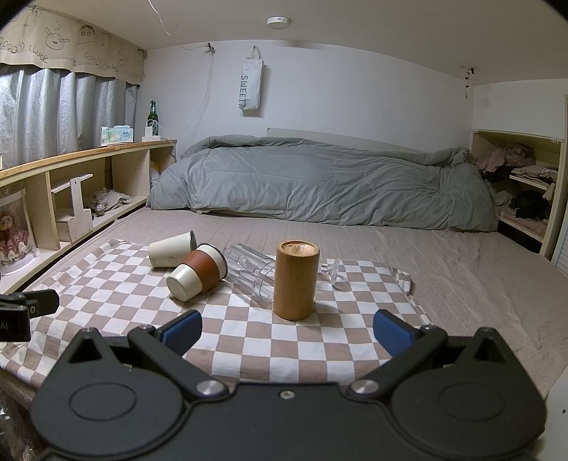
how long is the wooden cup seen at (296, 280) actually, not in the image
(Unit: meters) 0.14
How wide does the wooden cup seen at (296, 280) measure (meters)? 0.07
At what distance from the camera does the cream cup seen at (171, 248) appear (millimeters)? 527
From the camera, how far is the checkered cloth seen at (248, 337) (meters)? 0.39
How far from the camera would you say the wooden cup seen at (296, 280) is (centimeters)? 41
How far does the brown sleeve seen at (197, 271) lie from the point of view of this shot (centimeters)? 45
